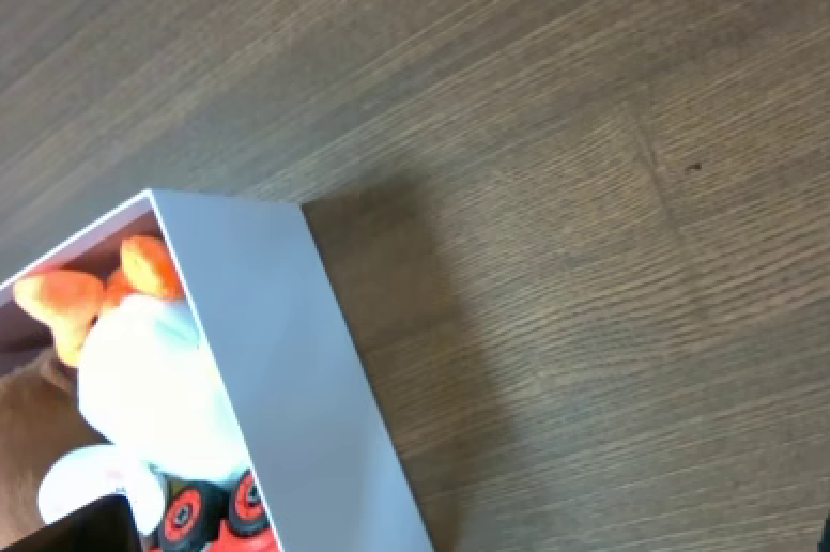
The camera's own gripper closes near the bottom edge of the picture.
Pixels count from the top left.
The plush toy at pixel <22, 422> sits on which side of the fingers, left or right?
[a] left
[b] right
a
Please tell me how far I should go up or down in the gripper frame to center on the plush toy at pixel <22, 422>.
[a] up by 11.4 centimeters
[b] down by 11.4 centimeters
b
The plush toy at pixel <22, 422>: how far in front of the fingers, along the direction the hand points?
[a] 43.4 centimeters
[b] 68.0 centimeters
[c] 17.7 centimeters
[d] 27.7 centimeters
c
